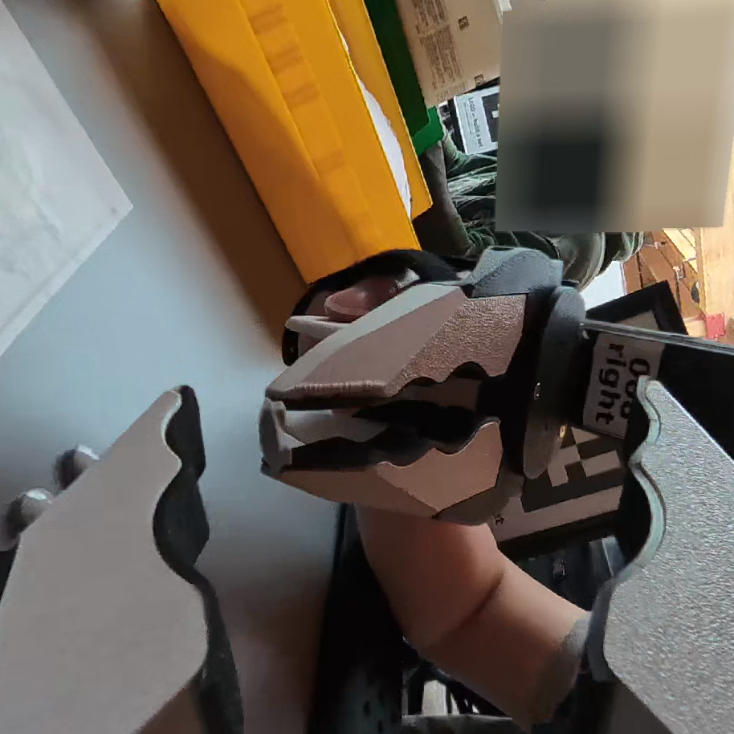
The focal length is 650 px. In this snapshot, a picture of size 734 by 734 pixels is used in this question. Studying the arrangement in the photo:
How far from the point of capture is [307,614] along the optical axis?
37.3 centimetres

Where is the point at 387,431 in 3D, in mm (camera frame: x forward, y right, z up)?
(181, 6, -20)

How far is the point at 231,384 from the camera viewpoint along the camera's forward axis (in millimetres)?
377

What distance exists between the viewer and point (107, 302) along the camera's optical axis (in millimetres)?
293

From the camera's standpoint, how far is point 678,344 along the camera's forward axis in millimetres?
226

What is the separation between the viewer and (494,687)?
1.331 ft

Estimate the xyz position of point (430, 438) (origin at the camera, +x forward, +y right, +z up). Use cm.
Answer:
(17.7, 1.8, -2.1)

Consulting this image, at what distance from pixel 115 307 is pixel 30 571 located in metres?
0.227

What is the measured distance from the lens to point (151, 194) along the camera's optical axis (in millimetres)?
361

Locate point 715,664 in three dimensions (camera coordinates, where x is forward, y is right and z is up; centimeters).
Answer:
(6.5, 3.8, -3.3)

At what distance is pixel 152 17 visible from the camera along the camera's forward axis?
432mm

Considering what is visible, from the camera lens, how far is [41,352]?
0.806 feet

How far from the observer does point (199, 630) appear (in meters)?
0.075
